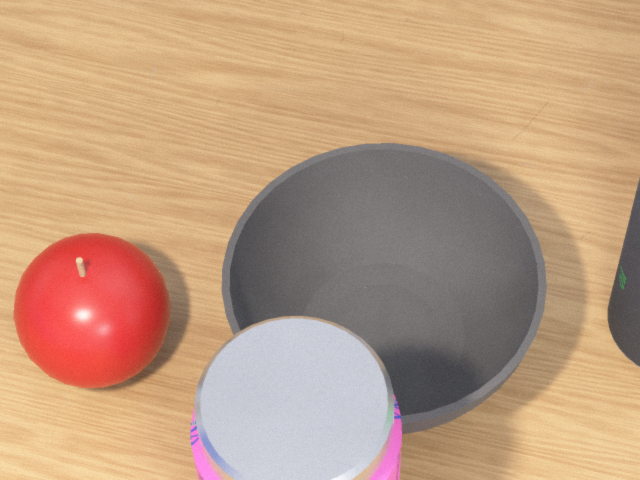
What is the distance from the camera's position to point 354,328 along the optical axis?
697 mm

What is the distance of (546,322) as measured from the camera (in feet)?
2.302

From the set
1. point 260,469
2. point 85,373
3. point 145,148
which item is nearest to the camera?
point 260,469

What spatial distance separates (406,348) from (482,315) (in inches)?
1.28

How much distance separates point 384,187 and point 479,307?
0.060 meters

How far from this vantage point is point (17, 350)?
70.0 cm

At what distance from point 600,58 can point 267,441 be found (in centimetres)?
30.6

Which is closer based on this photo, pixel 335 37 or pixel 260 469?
pixel 260 469

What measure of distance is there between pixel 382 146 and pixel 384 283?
58 millimetres

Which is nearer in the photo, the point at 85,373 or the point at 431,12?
the point at 85,373

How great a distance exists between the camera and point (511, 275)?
681mm

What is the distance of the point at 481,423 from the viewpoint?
2.228ft

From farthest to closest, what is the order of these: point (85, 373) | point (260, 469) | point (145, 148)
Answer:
point (145, 148), point (85, 373), point (260, 469)

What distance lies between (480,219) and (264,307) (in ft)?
0.299

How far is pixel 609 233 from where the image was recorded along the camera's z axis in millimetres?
723

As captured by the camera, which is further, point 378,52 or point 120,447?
point 378,52

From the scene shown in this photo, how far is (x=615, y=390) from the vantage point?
2.249 ft

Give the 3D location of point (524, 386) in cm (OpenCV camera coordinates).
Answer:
(8.0, 5.7, 68.7)

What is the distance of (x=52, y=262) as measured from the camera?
65.9cm

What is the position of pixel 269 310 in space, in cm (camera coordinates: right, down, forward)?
(-2.0, 2.7, 68.7)

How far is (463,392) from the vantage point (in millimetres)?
669

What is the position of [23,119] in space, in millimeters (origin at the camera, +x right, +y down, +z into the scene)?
(-127, -52, 758)

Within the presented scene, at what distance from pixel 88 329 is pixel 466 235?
0.155 metres
